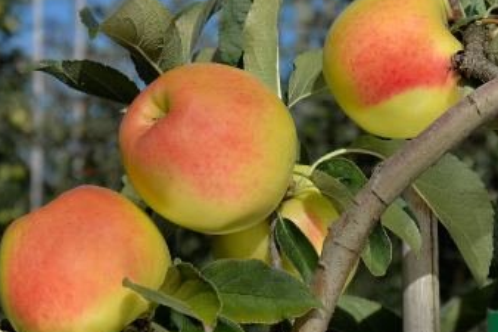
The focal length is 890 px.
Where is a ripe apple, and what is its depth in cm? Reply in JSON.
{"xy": [209, 148], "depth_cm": 37.0}
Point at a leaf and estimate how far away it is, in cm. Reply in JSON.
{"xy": [265, 28], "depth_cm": 42.2}
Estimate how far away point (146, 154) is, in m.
0.37
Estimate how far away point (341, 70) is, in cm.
40.4
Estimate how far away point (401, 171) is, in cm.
34.7
